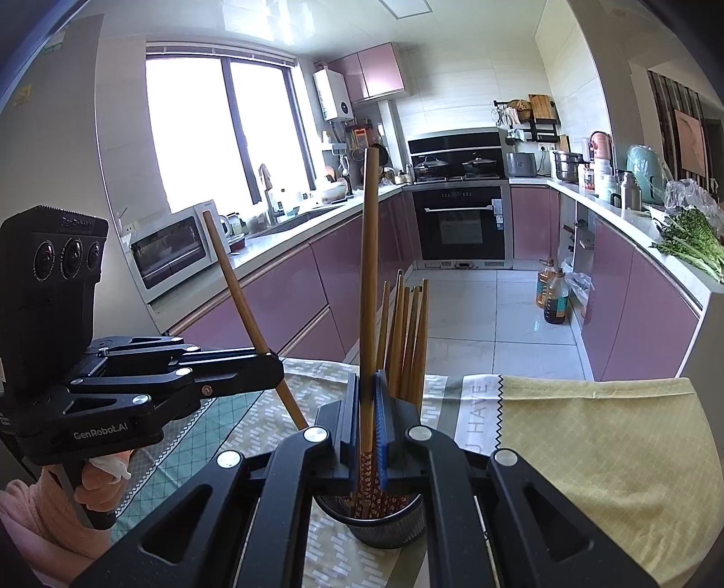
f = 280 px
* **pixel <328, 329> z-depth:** 1.33 metres
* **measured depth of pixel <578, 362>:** 1.14 metres
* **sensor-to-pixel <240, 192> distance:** 1.57 metres
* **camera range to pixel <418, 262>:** 2.51 metres
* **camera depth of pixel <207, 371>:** 0.11 metres
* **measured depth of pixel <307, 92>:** 1.79 metres
